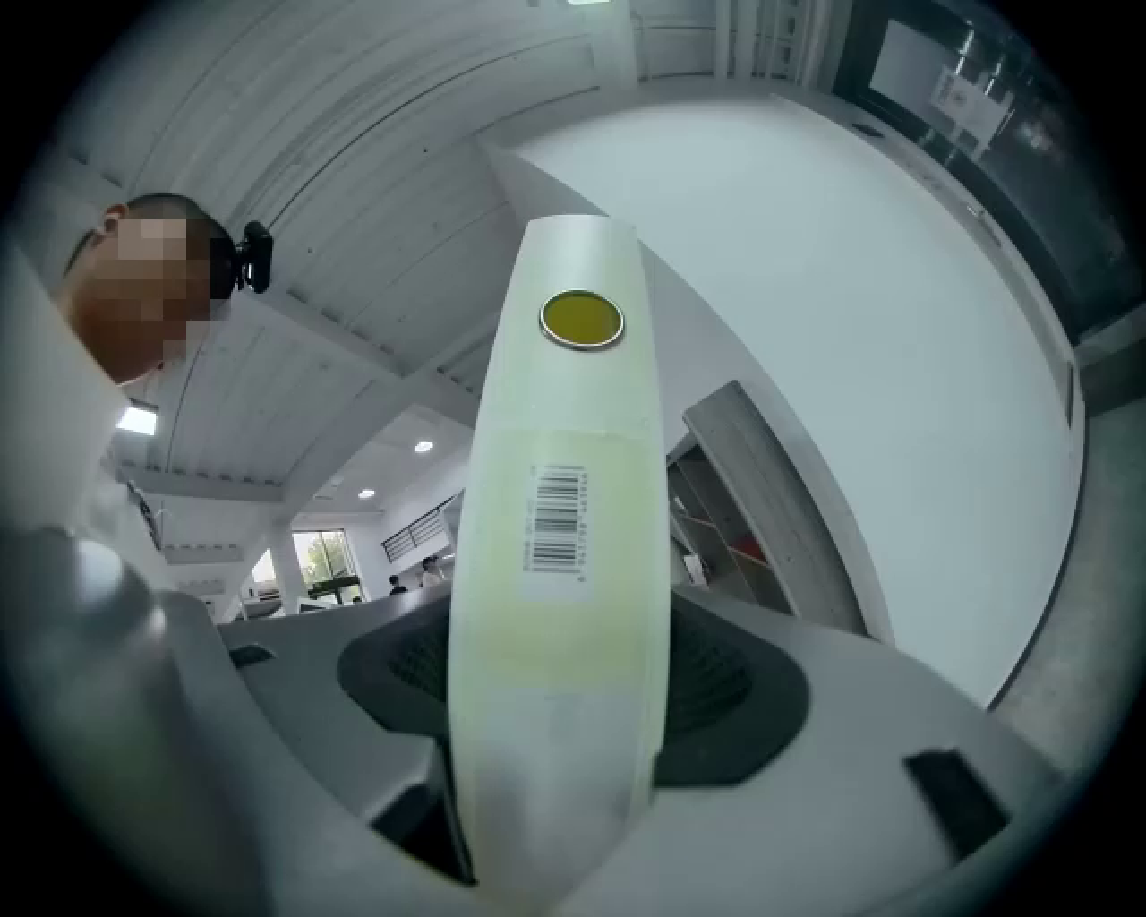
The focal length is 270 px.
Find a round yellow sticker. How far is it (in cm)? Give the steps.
Position in the image: (582, 319)
Endpoints: (539, 320), (624, 320)
Span in the image = 624 - 539 = 85 px
Physical span: about 3.3 cm
Distance = focal length * physical span / span in the image = 270 * 3.3 / 85 = 10.5 cm
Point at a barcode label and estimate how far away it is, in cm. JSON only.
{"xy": [557, 518], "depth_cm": 7.6}
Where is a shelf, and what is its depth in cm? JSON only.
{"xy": [752, 502], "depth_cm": 43.9}
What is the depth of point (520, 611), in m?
0.068
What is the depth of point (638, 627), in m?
0.068
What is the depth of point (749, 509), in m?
0.438
